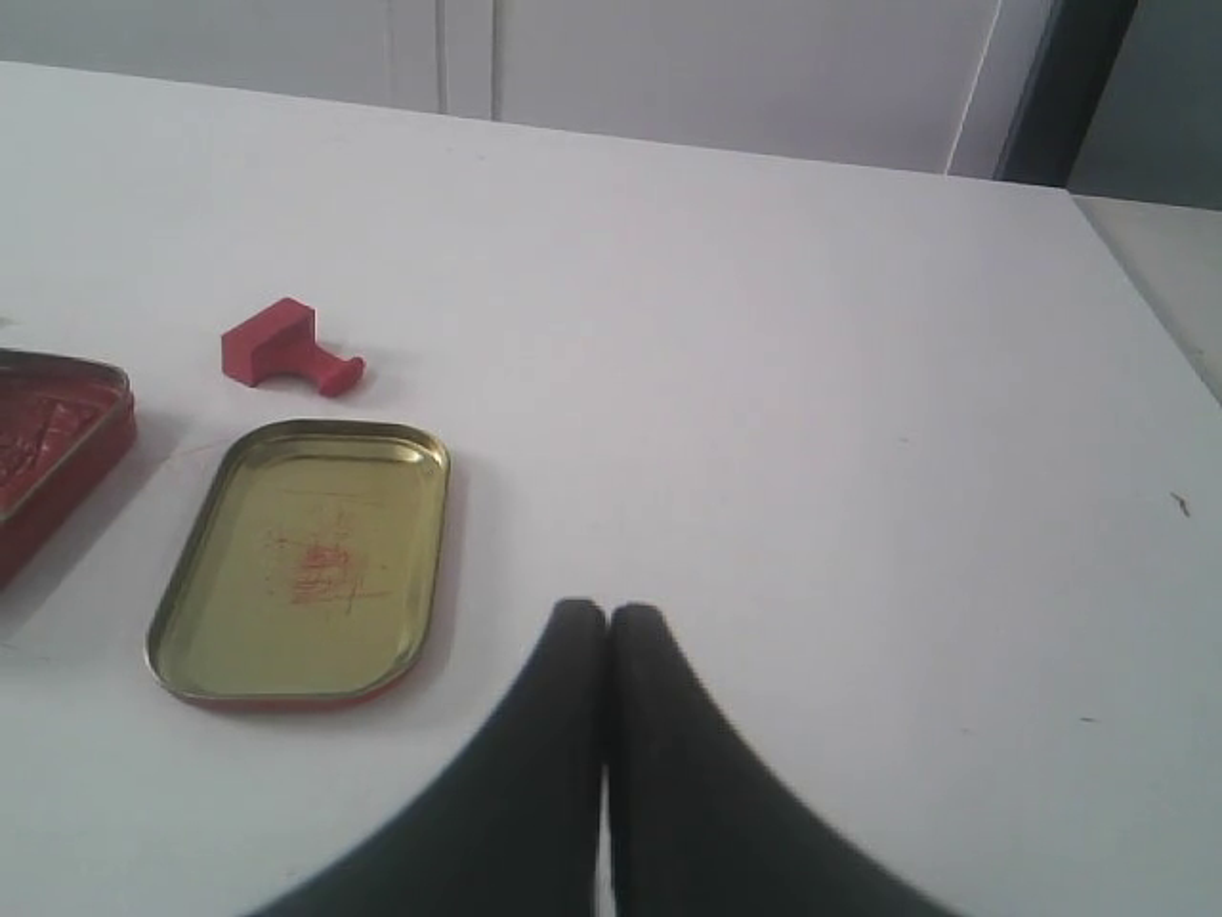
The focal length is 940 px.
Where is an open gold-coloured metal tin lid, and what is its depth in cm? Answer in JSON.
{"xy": [304, 558], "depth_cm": 34.6}
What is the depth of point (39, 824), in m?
0.264
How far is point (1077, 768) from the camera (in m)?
0.302
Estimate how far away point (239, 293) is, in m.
0.491
